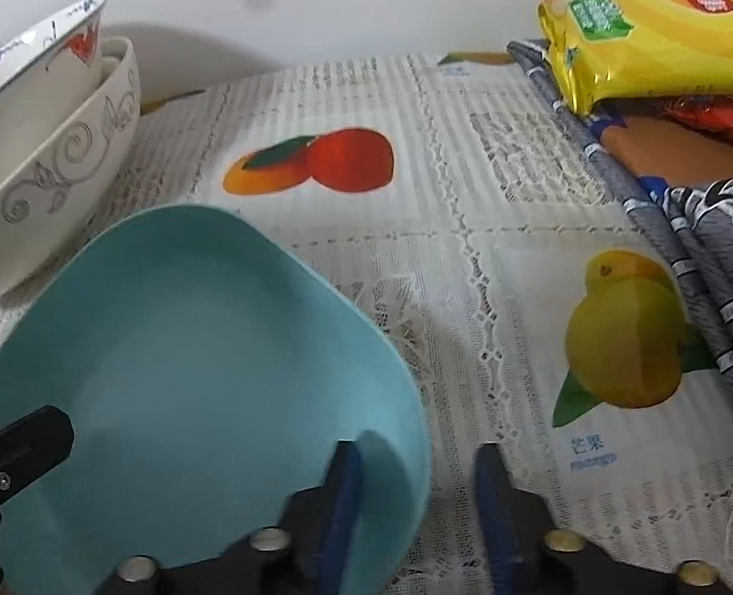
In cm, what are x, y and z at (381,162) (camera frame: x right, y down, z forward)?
(0.6, -6.4, 20.6)

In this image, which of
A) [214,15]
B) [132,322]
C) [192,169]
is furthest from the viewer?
[214,15]

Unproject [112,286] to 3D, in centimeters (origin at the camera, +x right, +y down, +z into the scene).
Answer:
(-9.1, -0.6, 14.2)

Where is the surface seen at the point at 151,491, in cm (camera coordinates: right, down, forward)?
(-7.3, 6.1, 12.6)

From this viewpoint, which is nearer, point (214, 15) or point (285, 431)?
point (285, 431)

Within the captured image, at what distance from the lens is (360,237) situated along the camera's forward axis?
178 mm

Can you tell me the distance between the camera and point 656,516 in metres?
0.107

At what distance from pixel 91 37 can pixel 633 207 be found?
0.268m

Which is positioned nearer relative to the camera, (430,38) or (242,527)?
(242,527)

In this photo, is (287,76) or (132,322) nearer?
(132,322)

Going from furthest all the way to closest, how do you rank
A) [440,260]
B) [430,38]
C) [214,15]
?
[430,38] → [214,15] → [440,260]

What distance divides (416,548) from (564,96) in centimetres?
21.8

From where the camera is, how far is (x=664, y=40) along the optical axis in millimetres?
156

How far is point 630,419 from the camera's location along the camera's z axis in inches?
4.99

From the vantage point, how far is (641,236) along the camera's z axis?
16.5cm

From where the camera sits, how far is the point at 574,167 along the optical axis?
198mm

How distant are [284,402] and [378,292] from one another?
52mm

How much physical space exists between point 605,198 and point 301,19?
0.226 meters

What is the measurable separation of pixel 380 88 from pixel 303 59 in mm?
78

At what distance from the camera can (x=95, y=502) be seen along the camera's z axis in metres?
0.124

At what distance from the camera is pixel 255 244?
13.3 cm

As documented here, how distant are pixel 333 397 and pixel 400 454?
0.031 metres

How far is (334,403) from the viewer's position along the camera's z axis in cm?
13.1
